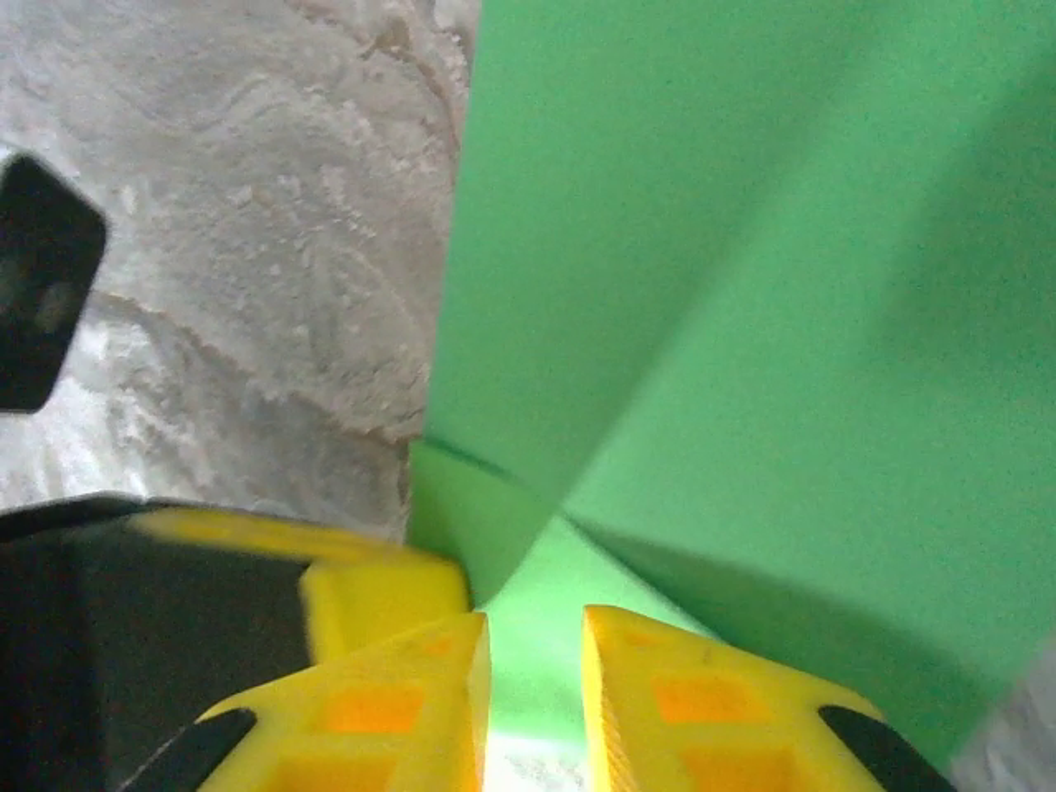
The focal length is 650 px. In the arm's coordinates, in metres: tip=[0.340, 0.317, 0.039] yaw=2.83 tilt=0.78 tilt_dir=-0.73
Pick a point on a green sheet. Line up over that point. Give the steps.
Green sheet: pixel (749, 314)
Going straight down, the gripper lands at: (622, 589)
Error right in the picture ≈ 0.022 m
Error up in the picture ≈ 0.047 m
Picture right, in the arm's axes = (cos(yaw), sin(yaw)) = (cos(2.83), sin(2.83)) = (-0.952, 0.307)
Picture up, in the arm's axes = (-sin(yaw), cos(yaw)) = (-0.307, -0.952)
Move = error right · picture right + error up · picture up = 0.022 · (-0.952, 0.307) + 0.047 · (-0.307, -0.952) = (-0.035, -0.038) m
Goal = tip + move = (0.340, 0.317) + (-0.035, -0.038) = (0.305, 0.279) m
Length of the move = √((-0.035)² + (-0.038)²) = 0.052 m
Lined up to begin with (within 0.02 m)? 0.052 ≥ 0.02, so no
